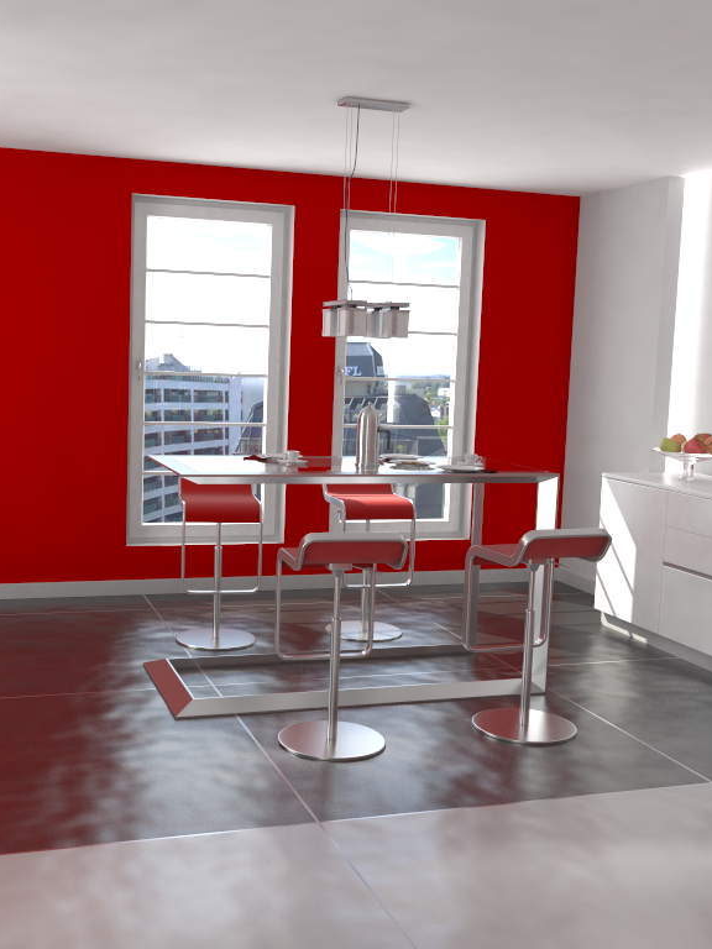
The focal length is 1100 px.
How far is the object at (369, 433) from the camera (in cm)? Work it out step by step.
Edges: (370, 403), (367, 470)
True span ~ 30.4 cm
Span in pixels = sqrt((370 - 367)**2 + (470 - 403)**2) = 67 px
Depth = focal length * true span / span in pixels = 1100 * 30.4 / 67 = 499.1 cm
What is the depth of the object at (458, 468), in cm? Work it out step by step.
Edges: (438, 468), (485, 469)
True span ~ 20.7 cm
Span in pixels = sqrt((485 - 438)**2 + (469 - 468)**2) = 47 px
Depth = focal length * true span / span in pixels = 1100 * 20.7 / 47 = 484.5 cm
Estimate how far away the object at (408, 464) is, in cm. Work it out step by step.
Edges: (387, 462), (434, 461)
True span ~ 21.4 cm
Span in pixels = sqrt((434 - 387)**2 + (462 - 461)**2) = 47 px
Depth = focal length * true span / span in pixels = 1100 * 21.4 / 47 = 500.9 cm
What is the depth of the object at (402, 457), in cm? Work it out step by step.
Edges: (379, 457), (425, 457)
True span ~ 22.1 cm
Span in pixels = 425 - 379 = 46 px
Depth = focal length * true span / span in pixels = 1100 * 22.1 / 46 = 528.5 cm
